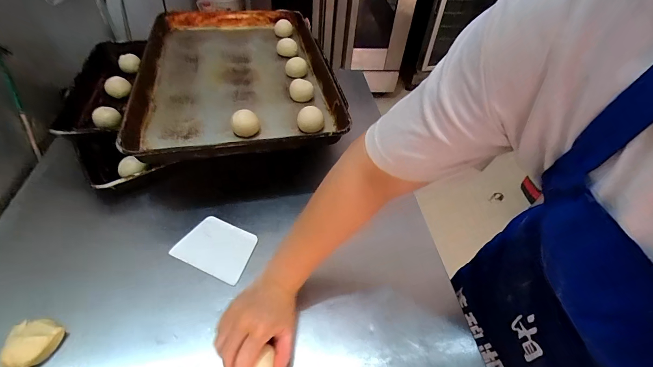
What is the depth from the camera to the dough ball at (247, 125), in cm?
60.5
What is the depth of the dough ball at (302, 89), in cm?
70.1
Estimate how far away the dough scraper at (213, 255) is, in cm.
55.0
